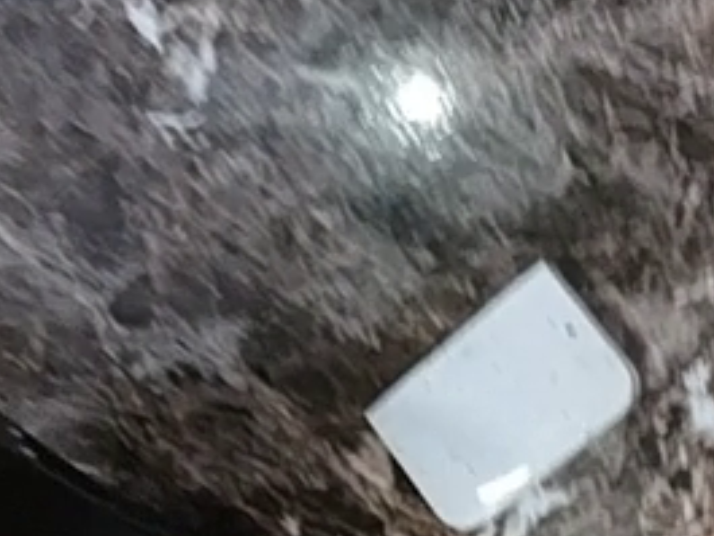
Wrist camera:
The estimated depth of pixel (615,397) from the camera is 19 centimeters.
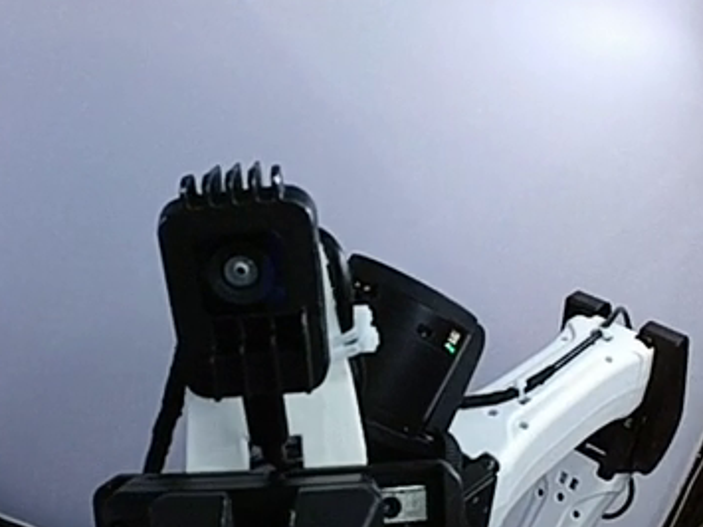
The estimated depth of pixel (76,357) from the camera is 73 centimeters.
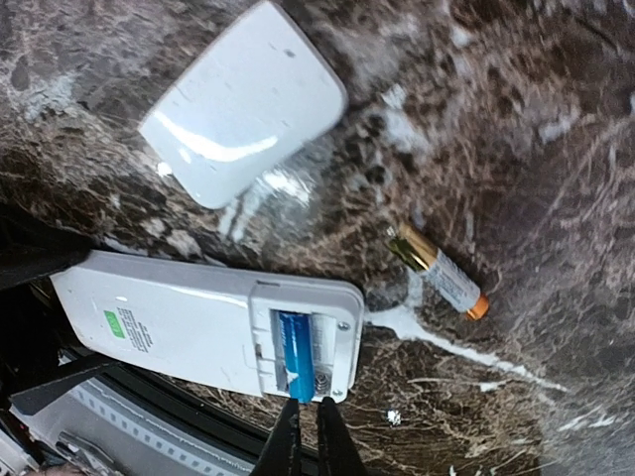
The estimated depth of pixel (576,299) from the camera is 10 centimeters.
